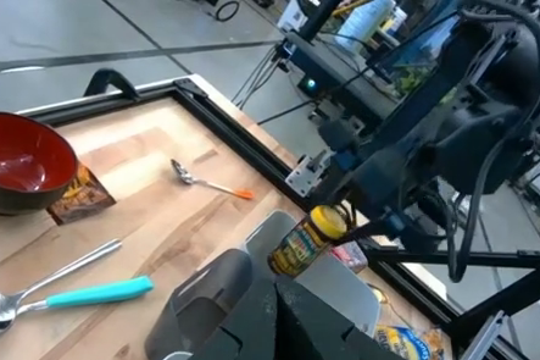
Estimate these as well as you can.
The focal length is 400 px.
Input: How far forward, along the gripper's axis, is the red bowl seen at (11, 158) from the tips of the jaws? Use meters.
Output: Around 0.313 meters to go.
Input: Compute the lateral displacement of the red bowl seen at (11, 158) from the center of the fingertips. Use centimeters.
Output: That's 24.7 centimeters to the left.
